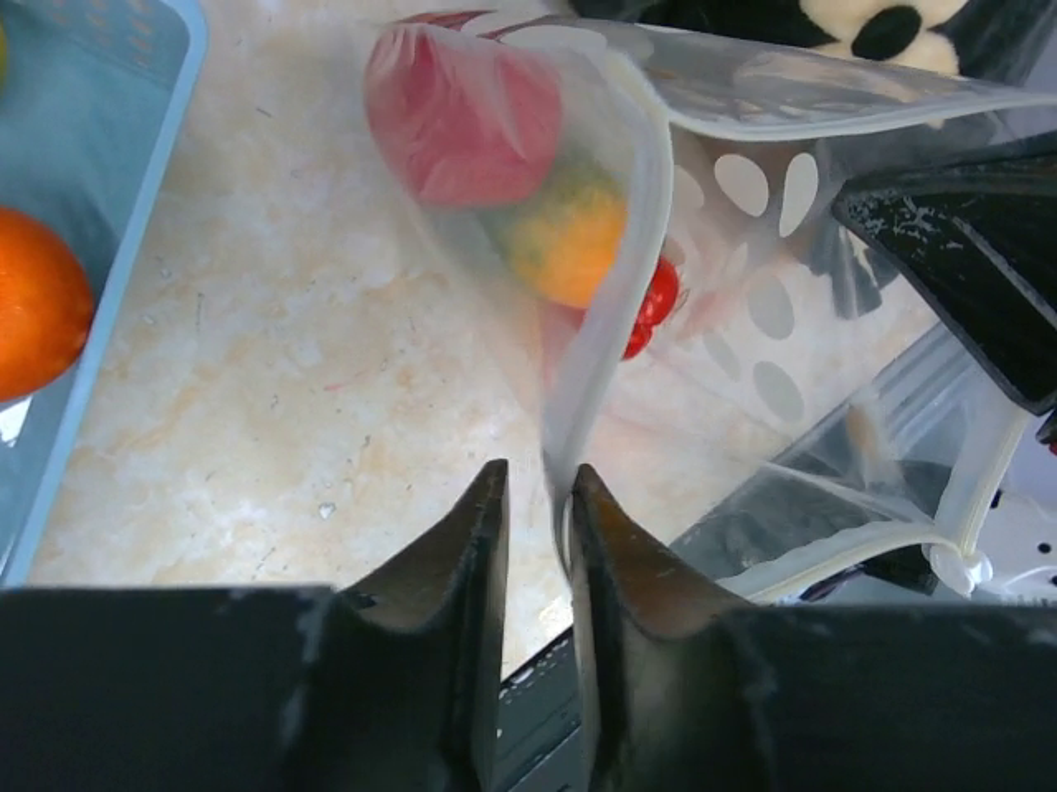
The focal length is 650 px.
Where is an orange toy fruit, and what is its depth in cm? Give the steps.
Location: (45, 292)
Edges: (47, 226), (47, 383)
Span in the image = 383 − 226 = 157 px
Actual span ≈ 5.9 cm
Depth = focal length × actual span ÷ span in the image = 650 × 5.9 ÷ 157 = 24.4 cm
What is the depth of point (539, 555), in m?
0.42
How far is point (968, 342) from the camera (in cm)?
17.4
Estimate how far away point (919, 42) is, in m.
0.36
